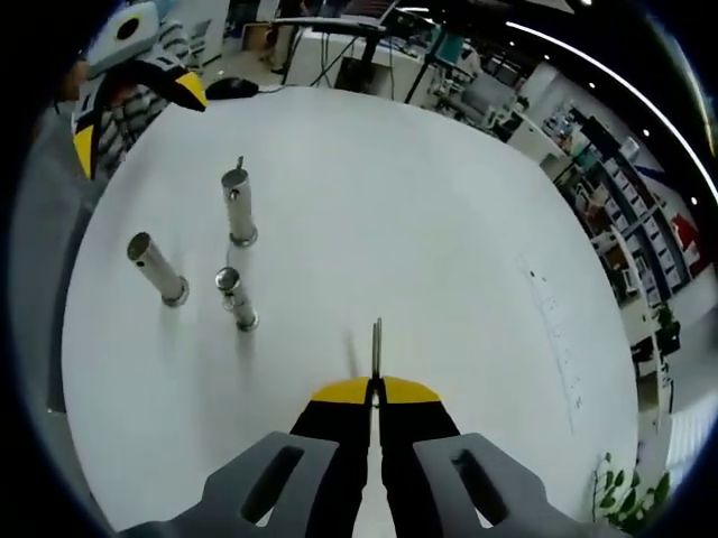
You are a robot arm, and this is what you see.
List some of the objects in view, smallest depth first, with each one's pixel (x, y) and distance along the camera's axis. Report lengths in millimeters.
- silver metal cylinder: [228, 280]; 99 mm
- silver metal cylinder: [236, 187]; 126 mm
- gray office chair: [485, 95]; 1801 mm

